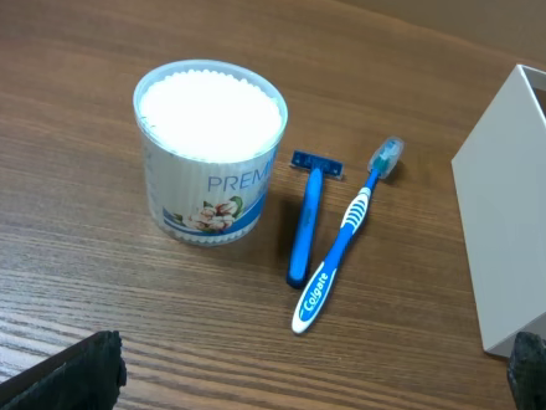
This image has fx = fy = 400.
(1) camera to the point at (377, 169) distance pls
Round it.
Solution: 0.31 meters
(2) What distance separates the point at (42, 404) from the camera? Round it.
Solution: 0.07 meters
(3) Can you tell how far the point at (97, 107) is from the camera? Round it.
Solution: 0.32 meters
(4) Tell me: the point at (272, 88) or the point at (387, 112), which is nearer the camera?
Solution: the point at (272, 88)
